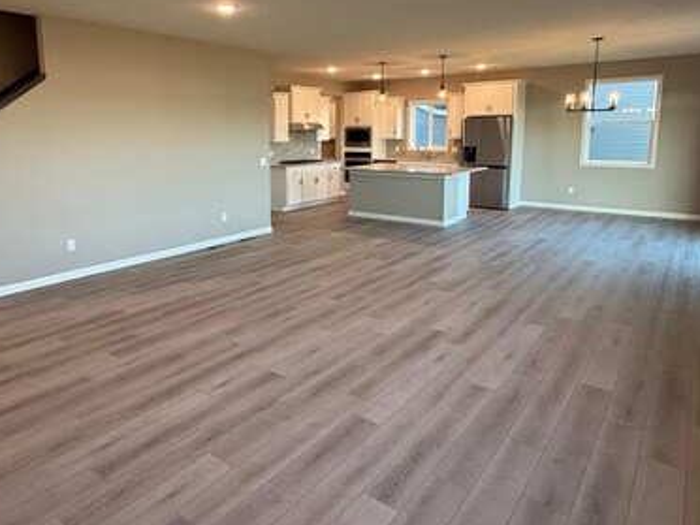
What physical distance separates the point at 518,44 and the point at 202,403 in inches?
226

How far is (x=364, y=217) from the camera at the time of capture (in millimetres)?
8094

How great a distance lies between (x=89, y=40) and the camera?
4.34 m

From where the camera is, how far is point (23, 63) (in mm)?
4843

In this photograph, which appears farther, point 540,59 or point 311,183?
point 311,183

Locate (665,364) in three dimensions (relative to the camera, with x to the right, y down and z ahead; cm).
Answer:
(196, 60, 341)

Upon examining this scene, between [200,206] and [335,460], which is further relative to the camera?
[200,206]

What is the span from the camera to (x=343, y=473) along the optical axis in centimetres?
226

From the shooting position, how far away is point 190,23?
4436 millimetres

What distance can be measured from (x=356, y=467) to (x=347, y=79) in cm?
945

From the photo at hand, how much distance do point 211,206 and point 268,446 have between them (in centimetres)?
428

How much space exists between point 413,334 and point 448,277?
1.49m

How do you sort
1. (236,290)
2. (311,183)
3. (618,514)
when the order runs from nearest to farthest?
(618,514) → (236,290) → (311,183)

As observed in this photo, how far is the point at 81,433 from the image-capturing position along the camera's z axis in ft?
7.89

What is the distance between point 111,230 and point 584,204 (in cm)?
776

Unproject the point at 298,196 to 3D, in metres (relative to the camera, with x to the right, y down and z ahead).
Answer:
(-1.02, -1.28, 8.99)

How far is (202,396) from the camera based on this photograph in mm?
2770

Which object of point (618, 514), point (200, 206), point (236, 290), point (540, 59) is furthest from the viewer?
point (540, 59)

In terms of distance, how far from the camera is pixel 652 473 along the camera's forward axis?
7.87 ft

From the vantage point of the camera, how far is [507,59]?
24.6 feet

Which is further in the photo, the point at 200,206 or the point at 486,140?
the point at 486,140

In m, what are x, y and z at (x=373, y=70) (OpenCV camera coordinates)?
(0.40, -3.54, 8.60)

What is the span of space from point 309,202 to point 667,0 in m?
6.30
